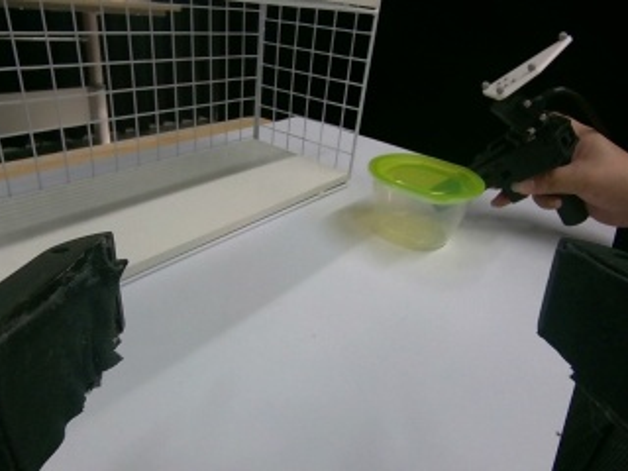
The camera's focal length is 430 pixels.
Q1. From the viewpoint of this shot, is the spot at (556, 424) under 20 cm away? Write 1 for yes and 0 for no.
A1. 0

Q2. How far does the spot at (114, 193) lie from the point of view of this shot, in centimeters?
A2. 38.4 cm.

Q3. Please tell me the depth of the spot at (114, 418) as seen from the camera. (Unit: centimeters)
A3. 20.6 cm.

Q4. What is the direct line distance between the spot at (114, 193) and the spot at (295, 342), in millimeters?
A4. 232 mm.

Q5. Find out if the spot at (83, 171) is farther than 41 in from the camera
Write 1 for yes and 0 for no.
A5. 0

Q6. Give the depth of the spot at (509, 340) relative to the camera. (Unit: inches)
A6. 11.9 in.

